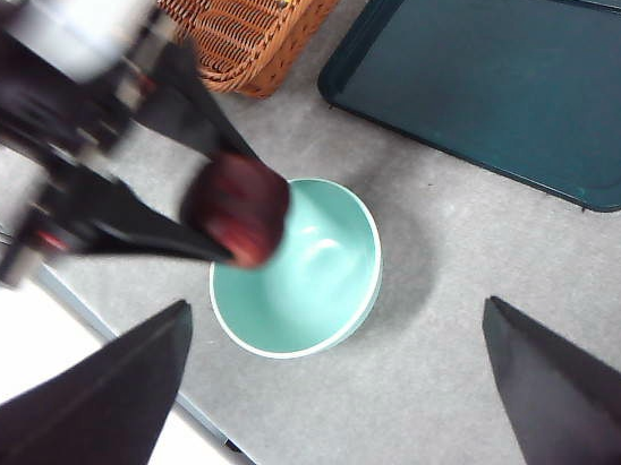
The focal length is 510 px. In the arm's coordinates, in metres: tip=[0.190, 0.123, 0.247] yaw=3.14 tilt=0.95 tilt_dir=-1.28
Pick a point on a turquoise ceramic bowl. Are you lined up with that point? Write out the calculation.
Turquoise ceramic bowl: pixel (295, 307)
Where the gripper would land if it went straight down: (476, 417)
Offset right in the image ≈ -0.119 m
Offset up in the image ≈ 0.078 m
Image right, in the arm's axes = (cos(yaw), sin(yaw)) = (cos(3.14), sin(3.14)) = (-1.000, 0.002)
Image up, in the arm's axes = (-sin(yaw), cos(yaw)) = (-0.002, -1.000)
Move = offset right * image right + offset up * image up = -0.119 * (-1.000, 0.002) + 0.078 * (-0.002, -1.000) = (0.119, -0.078) m
Target = tip + move = (0.190, 0.123) + (0.119, -0.078) = (0.309, 0.045) m
Distance to move = sqrt(0.119^2 + (-0.078)^2) = 0.142 m
Lined up (within 0.02 m)? 0.142 >= 0.02, so no
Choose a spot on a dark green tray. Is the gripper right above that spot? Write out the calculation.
Dark green tray: pixel (556, 86)
Where the gripper would land if it went straight down: (476, 417)
Offset right in the image ≈ 0.088 m
Offset up in the image ≈ 0.216 m
Image right, in the arm's axes = (cos(yaw), sin(yaw)) = (cos(3.14), sin(3.14)) = (-1.000, 0.002)
Image up, in the arm's axes = (-sin(yaw), cos(yaw)) = (-0.002, -1.000)
Move = offset right * image right + offset up * image up = 0.088 * (-1.000, 0.002) + 0.216 * (-0.002, -1.000) = (-0.088, -0.216) m
Target = tip + move = (0.190, 0.123) + (-0.088, -0.216) = (0.102, -0.093) m
Distance to move = sqrt((-0.088)^2 + (-0.216)^2) = 0.233 m
Lined up (within 0.02 m)? 0.233 >= 0.02, so no
